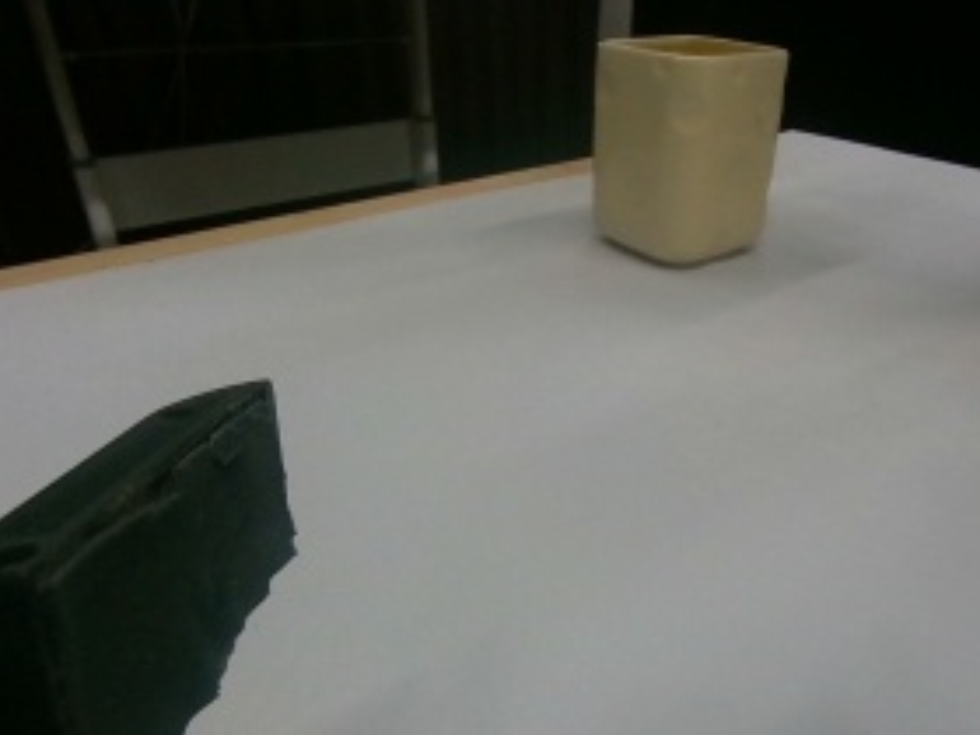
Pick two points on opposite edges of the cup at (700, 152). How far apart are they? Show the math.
Real size: about 10.1 cm
Opposite edges: (592, 148), (774, 155)
Size in pixels = sqrt((774 - 592)^2 + (155 - 148)^2) = 182 px
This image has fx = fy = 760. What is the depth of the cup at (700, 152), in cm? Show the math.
Depth = focal length * real size / size in pixels = 760 * 10.1 / 182 = 42.2 cm
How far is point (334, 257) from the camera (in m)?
0.432
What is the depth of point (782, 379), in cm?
32.2
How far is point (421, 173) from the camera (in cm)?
183.9
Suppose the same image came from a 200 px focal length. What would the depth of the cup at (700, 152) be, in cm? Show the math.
Depth = focal length * real size / size in pixels = 200 * 10.1 / 182 = 11.1 cm
